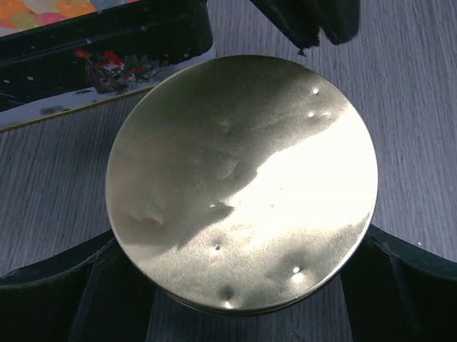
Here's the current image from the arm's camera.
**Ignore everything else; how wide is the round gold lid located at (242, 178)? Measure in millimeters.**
Around 79 millimeters across.

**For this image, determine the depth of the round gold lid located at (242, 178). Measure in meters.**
Around 0.091 meters.

